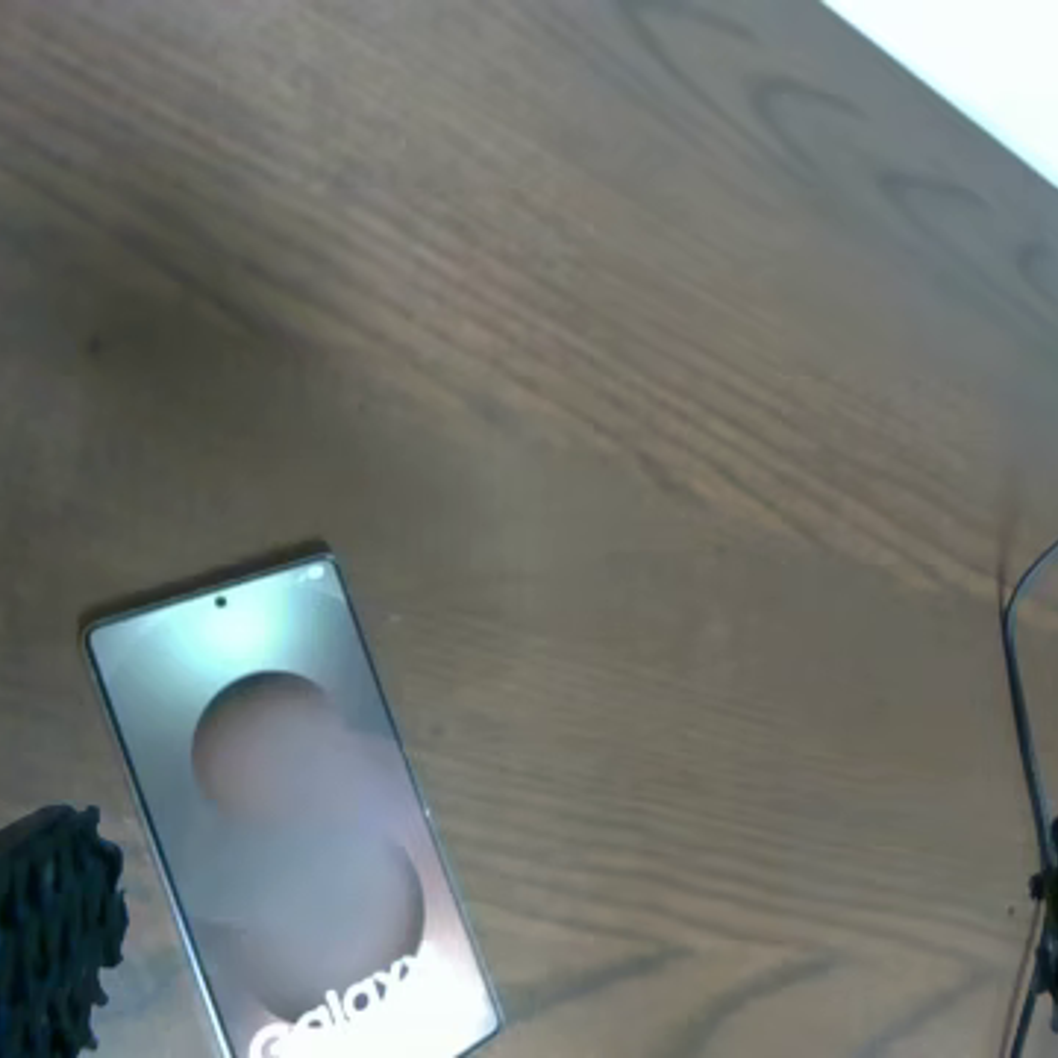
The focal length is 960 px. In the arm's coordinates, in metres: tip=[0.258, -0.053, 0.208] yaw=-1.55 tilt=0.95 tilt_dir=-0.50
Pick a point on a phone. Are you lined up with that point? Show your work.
Phone: at (336, 956)
Spot straight below the gripper: (146, 853)
Offset right in the picture ≈ 0.056 m
Offset up in the picture ≈ -0.028 m
Picture right, in the arm's axes = (cos(yaw), sin(yaw)) = (cos(-1.55), sin(-1.55)) = (0.021, -1.000)
Picture up, in the arm's axes = (-sin(yaw), cos(yaw)) = (1.000, 0.021)
Move = offset right · picture right + offset up · picture up = 0.056 · (0.021, -1.000) + (-0.028) · (1.000, 0.021) = (-0.027, -0.057) m
Goal = tip + move = (0.258, -0.053) + (-0.027, -0.057) = (0.231, -0.110) m
Length of the move = √((-0.027)² + (-0.057)²) = 0.063 m
Lined up (within 0.02 m)? 0.063 ≥ 0.02, so no
